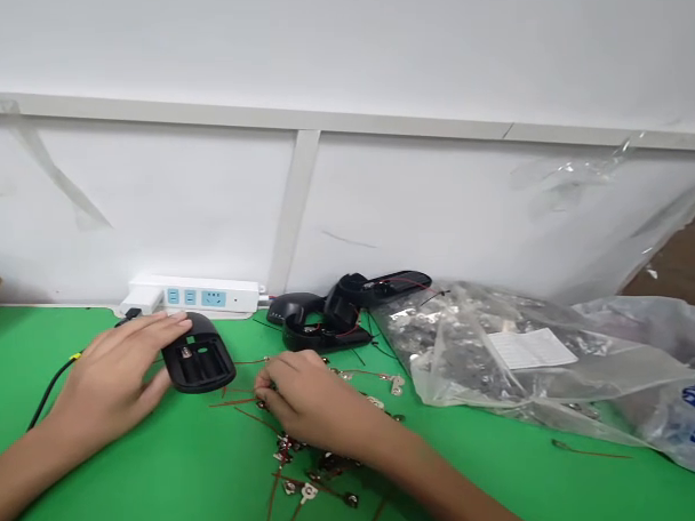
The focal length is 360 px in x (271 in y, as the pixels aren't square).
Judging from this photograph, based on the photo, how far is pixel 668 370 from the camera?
441mm

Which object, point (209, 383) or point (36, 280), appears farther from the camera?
point (36, 280)

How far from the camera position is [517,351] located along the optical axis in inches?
19.25

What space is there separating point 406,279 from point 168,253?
0.340 meters

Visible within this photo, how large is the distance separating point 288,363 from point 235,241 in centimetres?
23.5

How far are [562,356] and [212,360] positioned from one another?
41.5 centimetres

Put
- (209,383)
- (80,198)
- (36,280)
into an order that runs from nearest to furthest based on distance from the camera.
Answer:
(209,383), (80,198), (36,280)

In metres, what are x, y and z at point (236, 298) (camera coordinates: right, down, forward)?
(-0.153, 0.070, 0.481)

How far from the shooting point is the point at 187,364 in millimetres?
291

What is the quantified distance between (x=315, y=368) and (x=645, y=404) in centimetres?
39.8

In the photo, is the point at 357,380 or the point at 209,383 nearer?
the point at 209,383

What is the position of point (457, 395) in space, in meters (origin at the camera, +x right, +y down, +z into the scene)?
(0.115, 0.195, 0.421)

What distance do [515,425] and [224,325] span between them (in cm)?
36.5

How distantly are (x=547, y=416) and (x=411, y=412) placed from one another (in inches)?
5.67

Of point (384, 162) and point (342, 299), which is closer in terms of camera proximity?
point (384, 162)

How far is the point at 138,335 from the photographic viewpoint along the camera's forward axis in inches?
10.77

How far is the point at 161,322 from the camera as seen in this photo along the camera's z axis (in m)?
0.298

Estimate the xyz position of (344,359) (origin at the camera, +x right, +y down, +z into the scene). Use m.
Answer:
(-0.004, 0.165, 0.458)

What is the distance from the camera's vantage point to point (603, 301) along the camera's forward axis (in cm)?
67.0

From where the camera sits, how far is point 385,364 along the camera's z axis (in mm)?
467

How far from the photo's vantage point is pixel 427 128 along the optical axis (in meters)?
0.441

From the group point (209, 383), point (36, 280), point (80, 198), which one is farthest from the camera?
point (36, 280)

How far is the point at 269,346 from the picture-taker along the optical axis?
45.6cm
